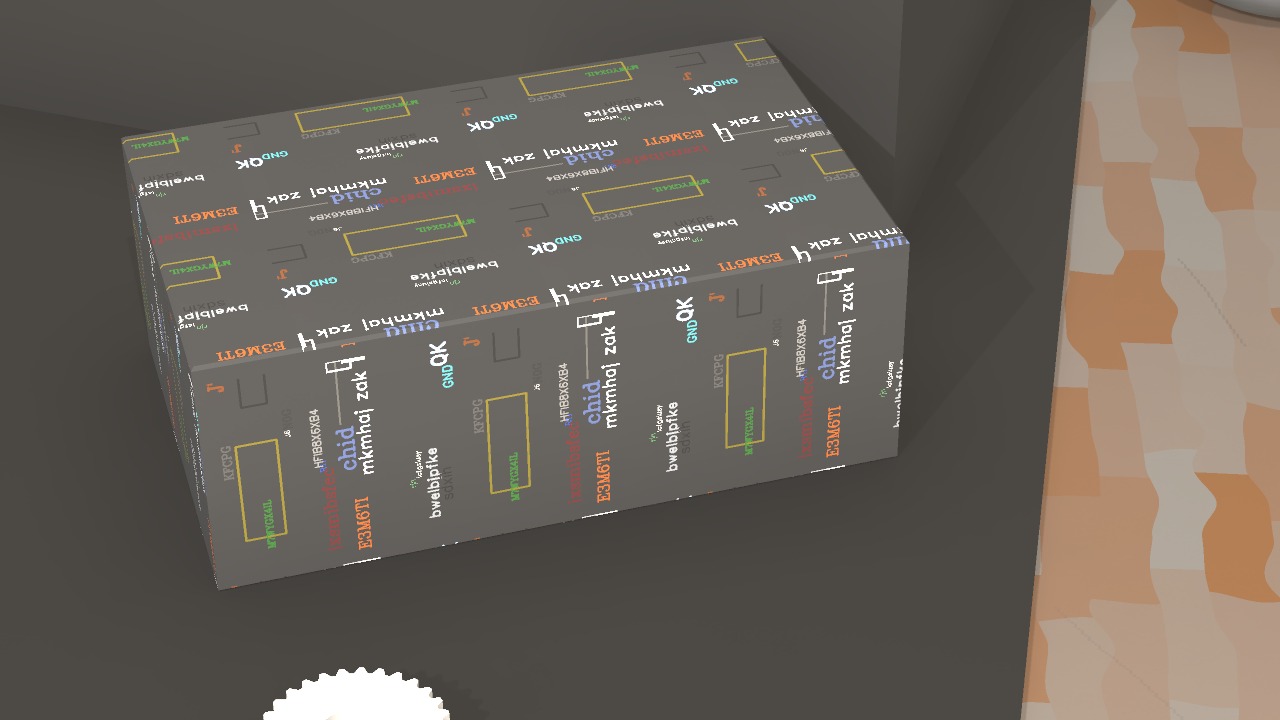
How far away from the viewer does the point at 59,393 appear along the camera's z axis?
0.689 m

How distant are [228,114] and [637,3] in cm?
13.5

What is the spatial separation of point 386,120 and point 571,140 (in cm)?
4.6

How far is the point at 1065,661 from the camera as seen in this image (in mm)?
609

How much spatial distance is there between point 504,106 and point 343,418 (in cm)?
10.7

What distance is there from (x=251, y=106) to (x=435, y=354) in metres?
0.194

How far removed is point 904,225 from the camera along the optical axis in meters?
0.746

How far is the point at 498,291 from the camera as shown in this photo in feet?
2.010

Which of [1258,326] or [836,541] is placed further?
[1258,326]

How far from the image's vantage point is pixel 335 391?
1.982ft

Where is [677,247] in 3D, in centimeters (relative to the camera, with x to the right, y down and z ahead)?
(0.9, -2.6, 62.7)

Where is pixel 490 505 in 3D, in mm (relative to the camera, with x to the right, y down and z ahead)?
(-34, 34, 635)

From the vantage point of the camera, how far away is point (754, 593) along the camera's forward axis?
0.625 metres

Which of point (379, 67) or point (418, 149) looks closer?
point (418, 149)

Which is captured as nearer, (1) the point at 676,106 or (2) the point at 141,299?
(1) the point at 676,106

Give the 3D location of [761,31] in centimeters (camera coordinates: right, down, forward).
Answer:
(3.1, -8.4, 70.8)

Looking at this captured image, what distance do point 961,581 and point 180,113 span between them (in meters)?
0.285

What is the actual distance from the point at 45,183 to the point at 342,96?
0.286ft

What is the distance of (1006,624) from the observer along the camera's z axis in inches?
24.23

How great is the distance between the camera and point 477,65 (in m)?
0.743

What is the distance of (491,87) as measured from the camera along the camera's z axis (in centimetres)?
68.6
